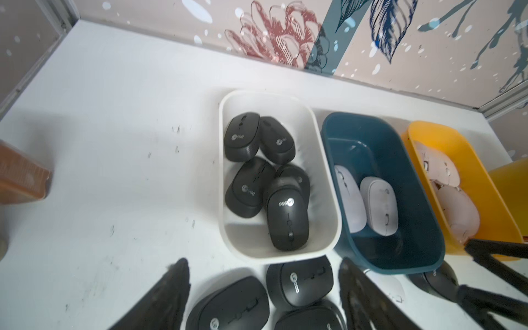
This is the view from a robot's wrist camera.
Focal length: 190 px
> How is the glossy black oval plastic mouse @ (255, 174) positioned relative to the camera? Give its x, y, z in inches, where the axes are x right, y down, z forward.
(-0.4, 0.8, 11.3)
